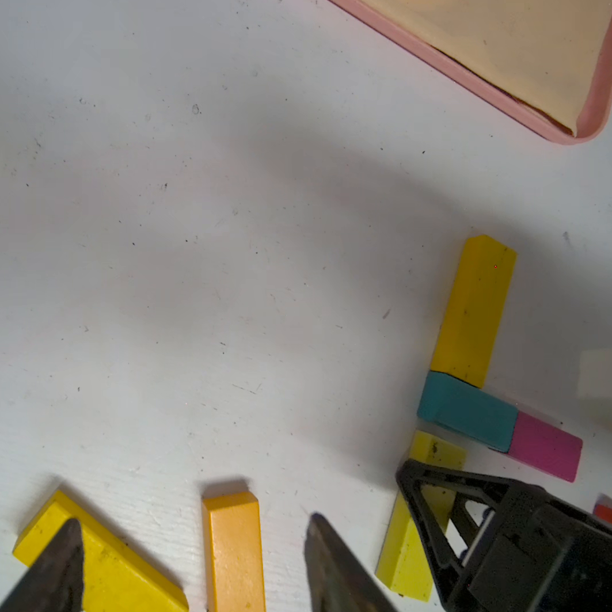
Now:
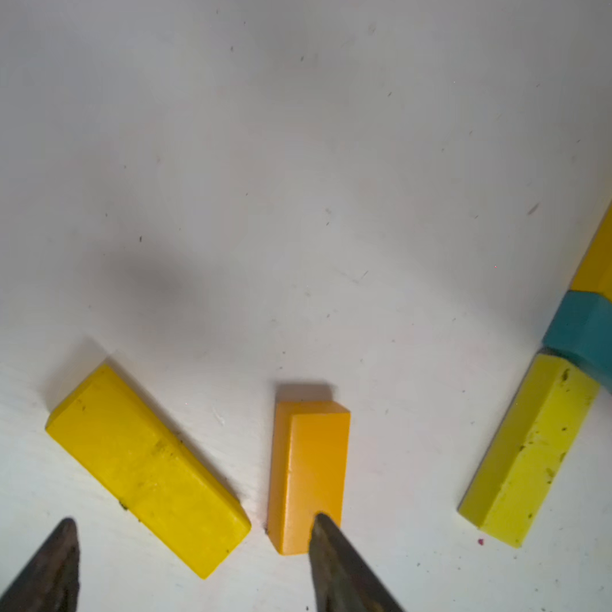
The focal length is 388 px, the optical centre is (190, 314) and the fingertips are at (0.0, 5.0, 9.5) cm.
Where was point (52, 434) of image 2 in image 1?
[18, 556]
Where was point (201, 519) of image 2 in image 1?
[145, 609]
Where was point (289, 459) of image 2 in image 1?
[214, 547]
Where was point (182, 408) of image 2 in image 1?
[125, 516]
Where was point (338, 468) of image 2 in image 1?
[255, 550]
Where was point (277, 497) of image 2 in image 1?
[210, 580]
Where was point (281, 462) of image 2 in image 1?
[209, 549]
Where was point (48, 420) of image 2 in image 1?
[15, 543]
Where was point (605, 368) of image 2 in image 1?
[467, 431]
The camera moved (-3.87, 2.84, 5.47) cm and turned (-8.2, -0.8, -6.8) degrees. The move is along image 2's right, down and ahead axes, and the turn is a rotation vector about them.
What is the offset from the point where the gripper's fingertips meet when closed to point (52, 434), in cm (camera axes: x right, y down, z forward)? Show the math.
Match in image 1: (18, 556)
Lens distortion: small
Without the rotation = (18, 556) rotated by (8.2, 0.8, 6.8) degrees = (14, 464)
Disparity in x = 14 - 52 = -38 px
Pixels from centre = 14 - 190 = -176 px
Depth = (focal length * move right - pixels from centre * move ahead) / disparity = (388 * (-3.87) - (-176) * 5.47) / (-38) = (-1501.56 - (-962.72)) / (-38) = -538.84 / (-38) = 14.2 cm
Right of the camera ~ -5.0 cm
Down from the camera ~ 4.1 cm
From the fingertips = (right, down, depth) - fingertips = (-5.0, 4.1, 14.2) - (0.0, 5.0, 9.5) = (-5.0, -0.9, 4.7) cm
Between the fingers? no
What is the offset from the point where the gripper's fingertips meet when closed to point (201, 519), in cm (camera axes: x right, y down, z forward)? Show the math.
Match in image 1: (145, 609)
Lens distortion: small
Without the rotation = (145, 609) rotated by (8.2, 0.8, 6.8) degrees = (126, 523)
Disparity in x = 126 - 201 = -75 px
Pixels from centre = 126 - 190 = -64 px
Depth = (focal length * move right - pixels from centre * move ahead) / disparity = (388 * (-3.87) - (-64) * 5.47) / (-75) = (-1501.56 - (-350.08)) / (-75) = -1151.48 / (-75) = 15.4 cm
Right of the camera ~ 0.4 cm
Down from the camera ~ 7.6 cm
From the fingertips = (right, down, depth) - fingertips = (0.4, 7.6, 15.4) - (0.0, 5.0, 9.5) = (0.4, 2.6, 5.9) cm
Between the fingers? no
